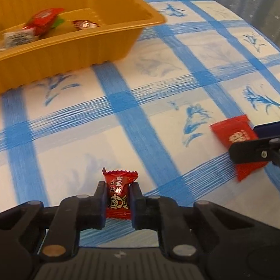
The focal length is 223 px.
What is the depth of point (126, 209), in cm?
14.2
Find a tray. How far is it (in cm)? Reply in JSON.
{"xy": [78, 60], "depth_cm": 23.7}
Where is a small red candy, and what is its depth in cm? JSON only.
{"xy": [120, 196], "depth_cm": 14.6}
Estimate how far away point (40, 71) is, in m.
0.226
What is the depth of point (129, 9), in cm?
25.2
